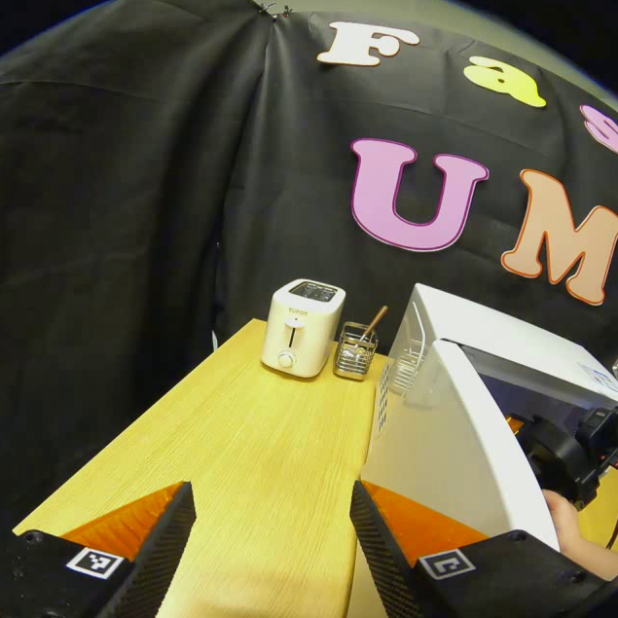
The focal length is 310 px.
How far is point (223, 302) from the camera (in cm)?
82.8
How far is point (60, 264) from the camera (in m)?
0.345
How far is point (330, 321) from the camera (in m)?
0.545
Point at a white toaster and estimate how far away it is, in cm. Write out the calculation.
Pixel: (304, 313)
Opposite edges: (268, 319), (334, 335)
Size in the image = √((334 − 268)² + (335 − 319)²) = 68 px
Physical size ≈ 12.4 cm
Distance = focal length × physical size ÷ size in the image = 310 × 12.4 ÷ 68 = 56.5 cm
